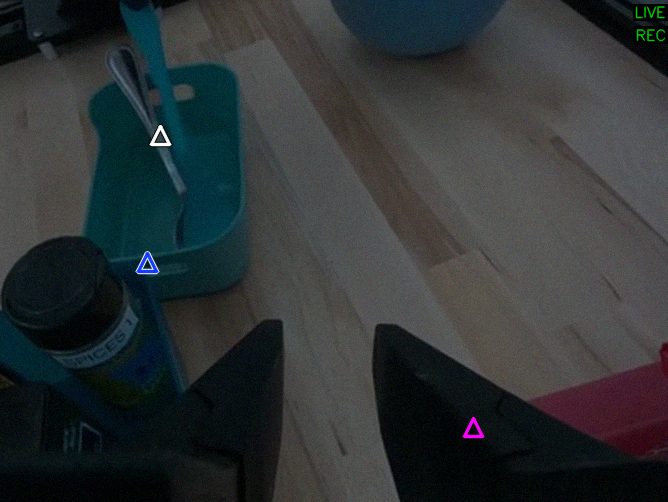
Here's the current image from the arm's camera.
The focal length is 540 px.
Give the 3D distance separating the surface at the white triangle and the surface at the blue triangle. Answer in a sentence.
The estimated distance from the surface at the blue triangle to the surface at the white triangle is 11.5cm.
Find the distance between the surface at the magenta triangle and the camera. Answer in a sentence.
The distance between the camera and the surface at the magenta triangle comes out to 6.6cm.
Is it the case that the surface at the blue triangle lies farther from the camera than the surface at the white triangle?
no
